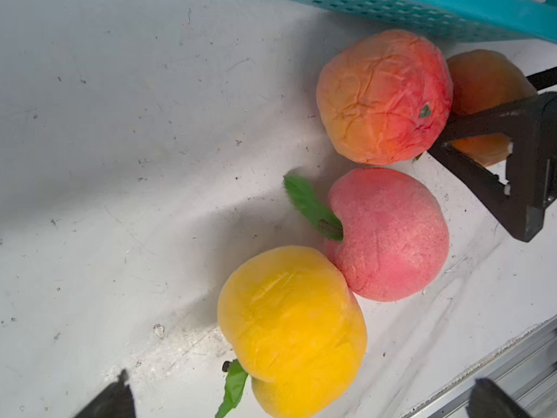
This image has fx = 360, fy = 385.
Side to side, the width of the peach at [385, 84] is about 3 inches.
